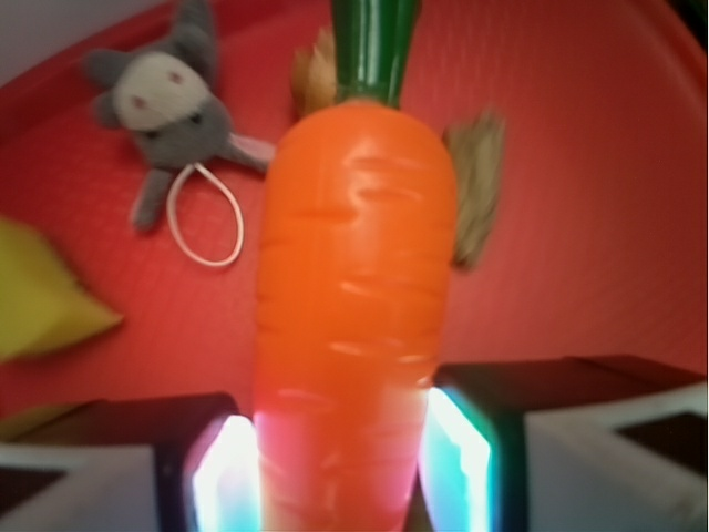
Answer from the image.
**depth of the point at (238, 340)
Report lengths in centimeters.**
14.2

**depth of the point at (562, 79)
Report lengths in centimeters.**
16.4

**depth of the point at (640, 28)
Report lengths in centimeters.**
17.2

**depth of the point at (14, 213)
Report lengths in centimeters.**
15.1

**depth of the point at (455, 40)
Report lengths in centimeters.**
16.7

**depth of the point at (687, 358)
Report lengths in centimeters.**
14.2

